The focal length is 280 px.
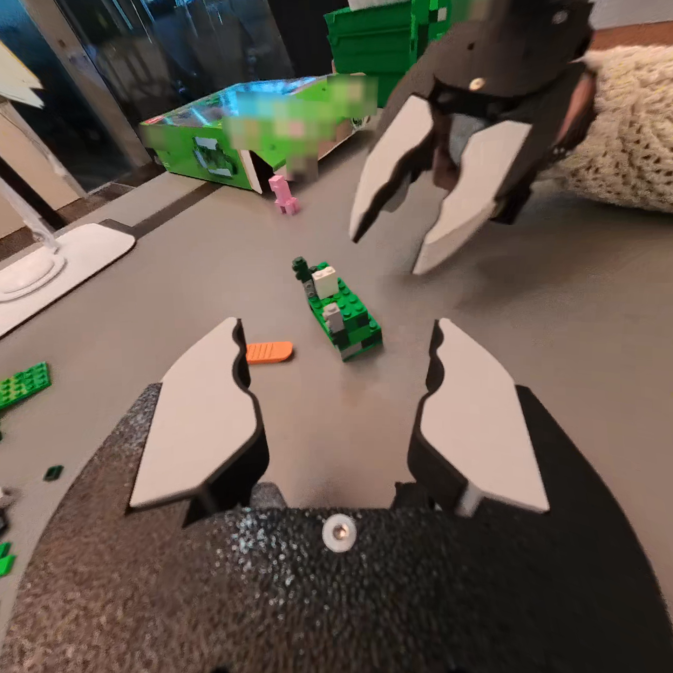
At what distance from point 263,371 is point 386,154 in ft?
0.549

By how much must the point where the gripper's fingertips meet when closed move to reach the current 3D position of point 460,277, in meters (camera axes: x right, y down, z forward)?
(0.098, -0.039, 0.082)

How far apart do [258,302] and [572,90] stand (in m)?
0.238

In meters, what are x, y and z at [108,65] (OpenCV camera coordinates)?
(-2.162, -2.567, 2.673)

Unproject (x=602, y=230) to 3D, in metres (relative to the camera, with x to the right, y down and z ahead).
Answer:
(0.215, -0.086, 0.229)

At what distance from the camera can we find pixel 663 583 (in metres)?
0.107

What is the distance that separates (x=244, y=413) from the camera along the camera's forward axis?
7.7 cm

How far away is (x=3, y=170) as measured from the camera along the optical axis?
3.298ft

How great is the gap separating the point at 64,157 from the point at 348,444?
408.0 centimetres

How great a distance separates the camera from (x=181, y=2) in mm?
2755

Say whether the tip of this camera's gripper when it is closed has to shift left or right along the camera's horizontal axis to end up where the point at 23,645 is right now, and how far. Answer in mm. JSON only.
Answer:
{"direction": "left", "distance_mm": 46}

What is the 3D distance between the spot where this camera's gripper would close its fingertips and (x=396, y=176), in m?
0.110

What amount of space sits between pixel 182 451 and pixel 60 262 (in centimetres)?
43.9

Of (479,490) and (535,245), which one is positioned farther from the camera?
(535,245)

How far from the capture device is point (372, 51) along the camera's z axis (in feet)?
1.569

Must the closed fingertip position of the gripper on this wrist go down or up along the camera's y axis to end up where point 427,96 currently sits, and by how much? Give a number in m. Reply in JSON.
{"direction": "up", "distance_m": 0.138}

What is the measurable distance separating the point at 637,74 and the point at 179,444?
0.327 meters

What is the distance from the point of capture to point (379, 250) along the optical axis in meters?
0.267

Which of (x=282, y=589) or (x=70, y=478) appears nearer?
(x=282, y=589)

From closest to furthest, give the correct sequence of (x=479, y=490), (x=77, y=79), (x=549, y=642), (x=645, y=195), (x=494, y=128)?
1. (x=549, y=642)
2. (x=479, y=490)
3. (x=494, y=128)
4. (x=645, y=195)
5. (x=77, y=79)

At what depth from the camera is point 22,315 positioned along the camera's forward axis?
30.3cm

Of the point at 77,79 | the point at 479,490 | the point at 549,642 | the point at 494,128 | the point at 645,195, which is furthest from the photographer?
the point at 77,79

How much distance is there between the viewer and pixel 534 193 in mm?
278

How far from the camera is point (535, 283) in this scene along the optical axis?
0.208 metres

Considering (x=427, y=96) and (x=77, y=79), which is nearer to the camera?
(x=427, y=96)

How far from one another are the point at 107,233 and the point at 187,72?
374.4 cm

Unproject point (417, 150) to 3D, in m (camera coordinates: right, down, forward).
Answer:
(0.051, -0.117, 0.177)
